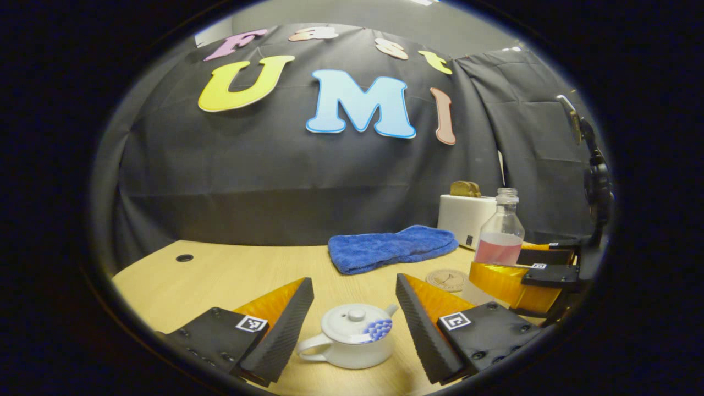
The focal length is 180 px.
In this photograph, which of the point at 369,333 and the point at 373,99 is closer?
the point at 369,333

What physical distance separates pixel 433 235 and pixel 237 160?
0.646m

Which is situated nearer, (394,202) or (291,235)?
(291,235)

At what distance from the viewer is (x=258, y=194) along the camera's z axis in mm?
463

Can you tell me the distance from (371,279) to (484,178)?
2.624ft

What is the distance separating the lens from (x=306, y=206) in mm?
505

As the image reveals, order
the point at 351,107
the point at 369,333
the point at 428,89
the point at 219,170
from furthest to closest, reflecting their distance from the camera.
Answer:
1. the point at 428,89
2. the point at 351,107
3. the point at 219,170
4. the point at 369,333

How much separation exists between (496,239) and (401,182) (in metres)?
0.450

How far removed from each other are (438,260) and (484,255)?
254 millimetres

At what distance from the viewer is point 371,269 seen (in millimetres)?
362

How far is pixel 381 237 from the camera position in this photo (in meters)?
0.495

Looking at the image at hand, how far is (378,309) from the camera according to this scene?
0.140 meters

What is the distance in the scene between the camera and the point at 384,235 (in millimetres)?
509

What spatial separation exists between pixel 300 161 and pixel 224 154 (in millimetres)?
255

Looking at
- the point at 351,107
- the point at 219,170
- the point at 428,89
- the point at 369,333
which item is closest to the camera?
the point at 369,333

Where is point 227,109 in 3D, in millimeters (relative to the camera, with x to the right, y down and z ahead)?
(-405, -353, 383)

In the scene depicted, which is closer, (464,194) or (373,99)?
(464,194)

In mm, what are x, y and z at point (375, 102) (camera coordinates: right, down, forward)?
(87, -416, 525)

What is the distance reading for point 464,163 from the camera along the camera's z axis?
65.3 cm

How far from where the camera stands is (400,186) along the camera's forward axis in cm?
57.7

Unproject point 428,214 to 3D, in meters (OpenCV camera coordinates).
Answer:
(0.291, 0.045, 0.620)

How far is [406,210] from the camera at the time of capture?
0.592 meters

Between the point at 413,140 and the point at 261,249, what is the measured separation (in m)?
0.658
